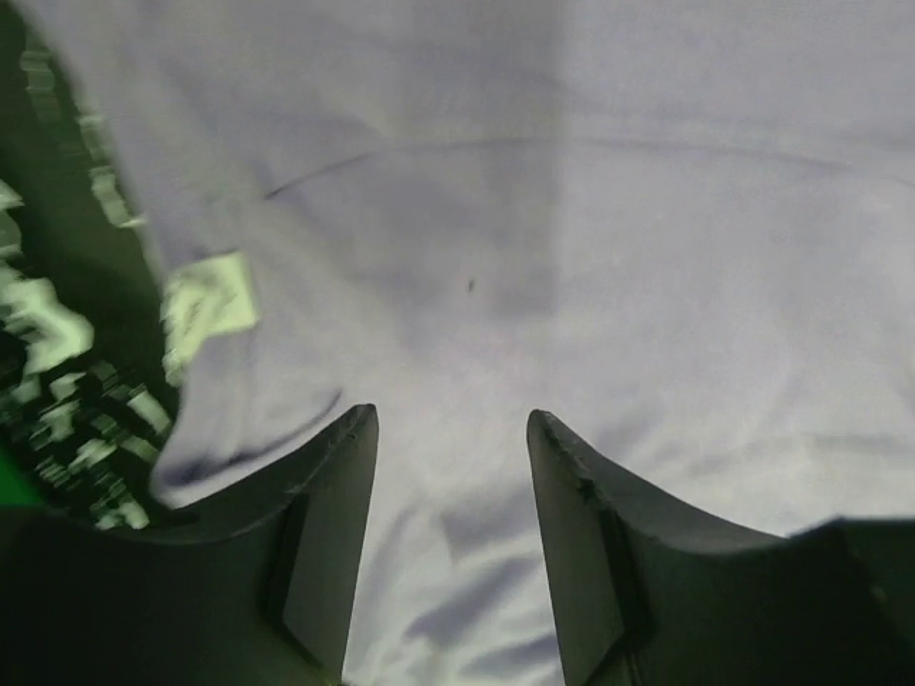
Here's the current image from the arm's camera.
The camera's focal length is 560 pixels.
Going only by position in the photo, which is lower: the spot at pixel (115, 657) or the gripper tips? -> The spot at pixel (115, 657)
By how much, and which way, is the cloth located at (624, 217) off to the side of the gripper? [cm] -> Right 5 centimeters
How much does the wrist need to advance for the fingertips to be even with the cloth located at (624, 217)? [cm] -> 5 centimeters
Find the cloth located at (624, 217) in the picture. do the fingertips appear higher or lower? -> Lower
